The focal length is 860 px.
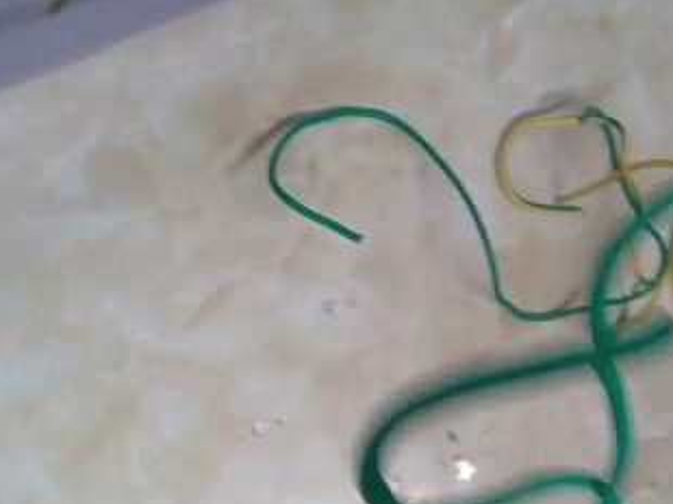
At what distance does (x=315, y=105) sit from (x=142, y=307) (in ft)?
0.326

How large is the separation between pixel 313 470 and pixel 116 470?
0.226 ft

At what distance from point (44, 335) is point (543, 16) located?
247mm

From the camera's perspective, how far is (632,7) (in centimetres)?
40.5

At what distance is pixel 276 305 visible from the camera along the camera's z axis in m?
0.315

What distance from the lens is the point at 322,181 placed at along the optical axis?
12.94 inches

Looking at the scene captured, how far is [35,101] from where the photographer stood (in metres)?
0.291

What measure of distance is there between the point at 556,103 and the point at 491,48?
1.55 inches

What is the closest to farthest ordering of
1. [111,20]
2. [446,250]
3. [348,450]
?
[111,20] → [348,450] → [446,250]

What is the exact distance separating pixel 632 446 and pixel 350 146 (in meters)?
0.188

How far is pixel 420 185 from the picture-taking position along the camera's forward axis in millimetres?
346

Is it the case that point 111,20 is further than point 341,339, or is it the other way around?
point 341,339

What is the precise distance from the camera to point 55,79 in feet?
0.967

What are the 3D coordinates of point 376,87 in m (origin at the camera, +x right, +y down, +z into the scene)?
(0.017, -0.064, 0.343)

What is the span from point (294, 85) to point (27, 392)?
0.464 feet

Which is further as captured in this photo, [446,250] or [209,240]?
[446,250]

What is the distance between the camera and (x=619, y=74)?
0.397 meters

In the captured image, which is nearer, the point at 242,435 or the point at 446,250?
the point at 242,435

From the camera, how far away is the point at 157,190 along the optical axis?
0.996ft

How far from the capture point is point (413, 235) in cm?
34.1

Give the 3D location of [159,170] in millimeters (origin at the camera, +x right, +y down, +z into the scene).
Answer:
(-59, -27, 305)

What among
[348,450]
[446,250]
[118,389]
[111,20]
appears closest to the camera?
[111,20]

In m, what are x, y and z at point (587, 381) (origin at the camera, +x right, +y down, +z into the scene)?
(0.112, 0.057, 0.368)
